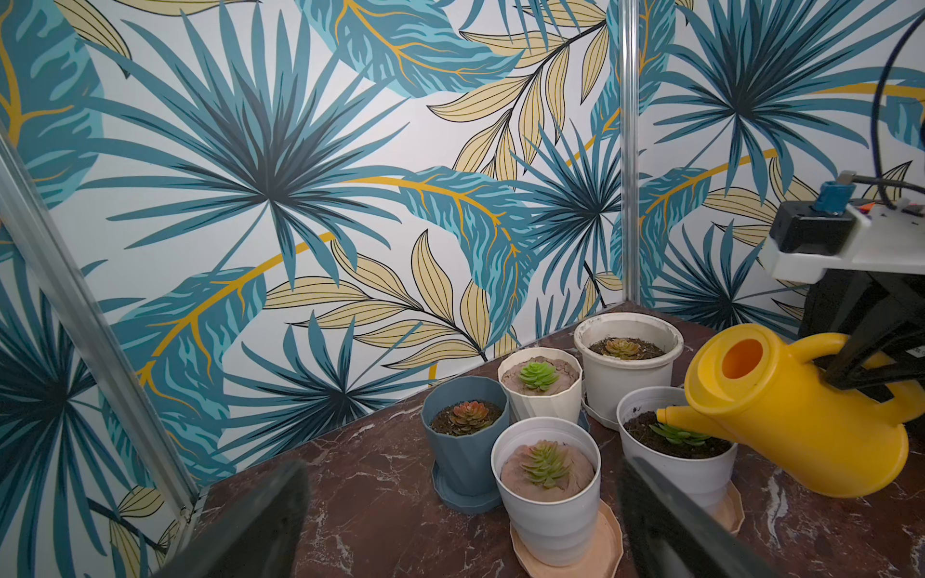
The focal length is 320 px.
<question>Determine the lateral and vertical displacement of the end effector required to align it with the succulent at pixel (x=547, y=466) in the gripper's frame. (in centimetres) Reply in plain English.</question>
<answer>The in-plane displacement from the gripper axis to the succulent at pixel (x=547, y=466) amounts to 10.5 centimeters to the right and 27.5 centimeters down.</answer>
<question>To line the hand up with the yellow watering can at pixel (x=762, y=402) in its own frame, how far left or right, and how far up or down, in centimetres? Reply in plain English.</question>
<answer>Move 24.9 centimeters to the right and 11.2 centimeters down.</answer>
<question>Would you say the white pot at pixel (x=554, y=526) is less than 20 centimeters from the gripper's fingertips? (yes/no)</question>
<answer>No</answer>
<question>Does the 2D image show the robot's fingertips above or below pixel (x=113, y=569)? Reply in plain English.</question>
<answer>The robot's fingertips appear above pixel (x=113, y=569) in the 2D image.</answer>
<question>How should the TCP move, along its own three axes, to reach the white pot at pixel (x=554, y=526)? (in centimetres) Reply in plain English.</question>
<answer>Measured from the fingertips in the tool frame, the white pot at pixel (x=554, y=526) lies 9.9 centimeters to the right, 28.5 centimeters down and 14.0 centimeters forward.</answer>
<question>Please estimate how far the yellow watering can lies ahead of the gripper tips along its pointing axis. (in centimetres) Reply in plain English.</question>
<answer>The yellow watering can is 13.6 centimeters ahead.</answer>
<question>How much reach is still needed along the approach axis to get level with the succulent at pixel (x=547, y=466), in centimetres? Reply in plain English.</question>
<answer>Close to 19.9 centimeters.</answer>
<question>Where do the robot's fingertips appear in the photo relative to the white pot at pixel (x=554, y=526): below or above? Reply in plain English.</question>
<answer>In the photo, the robot's fingertips are above the white pot at pixel (x=554, y=526).</answer>
